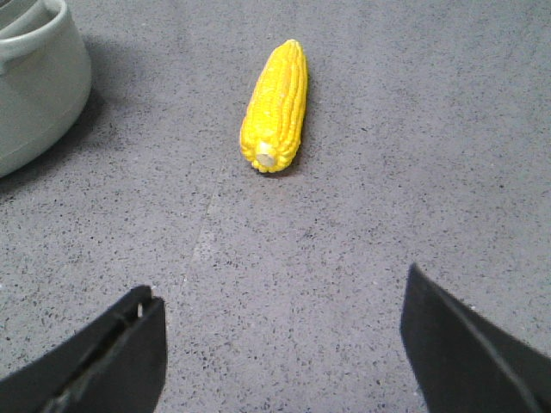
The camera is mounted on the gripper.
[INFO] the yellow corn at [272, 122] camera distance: 34.2 cm
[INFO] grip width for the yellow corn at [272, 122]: 5.0 cm
